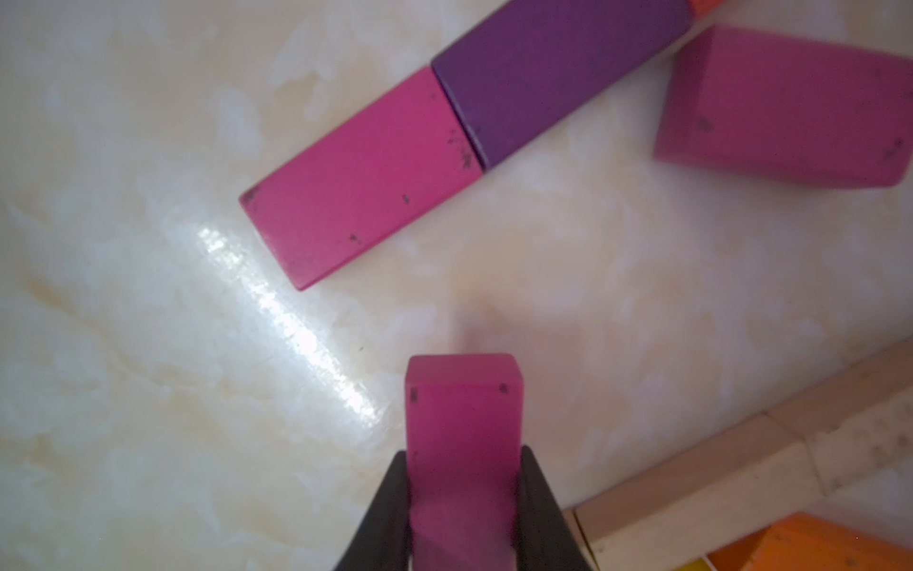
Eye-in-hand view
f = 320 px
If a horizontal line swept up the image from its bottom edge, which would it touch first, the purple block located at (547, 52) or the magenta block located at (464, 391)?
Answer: the magenta block
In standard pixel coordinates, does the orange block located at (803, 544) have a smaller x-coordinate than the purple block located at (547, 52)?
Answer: no
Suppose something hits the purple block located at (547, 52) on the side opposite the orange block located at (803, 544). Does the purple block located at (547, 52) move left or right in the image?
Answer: right
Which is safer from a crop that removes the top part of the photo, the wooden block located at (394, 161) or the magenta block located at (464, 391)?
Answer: the magenta block
